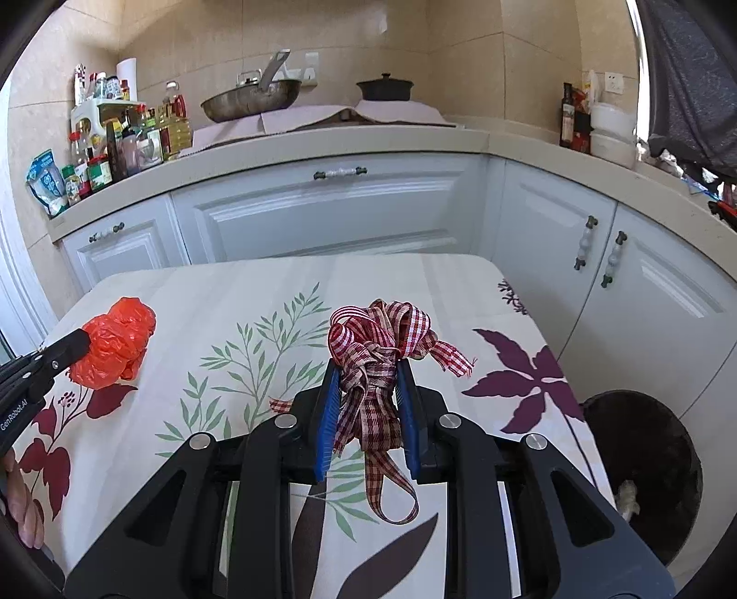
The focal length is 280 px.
Question: Which has the lower depth value, point (407,436) or point (277,120)? Reply in plain English.
Answer: Between point (407,436) and point (277,120), the one more in the foreground is point (407,436).

Question: How far is point (514,154) from me, looking through this camera? No need to be exact. Reply in plain English.
Answer: Measured from the camera, point (514,154) is 22 inches away.

Question: Depth difference? point (509,93) vs. point (208,443). No need to be exact. Reply in plain English.
Answer: The difference in camera distance, point (509,93) minus point (208,443), is 22 inches.

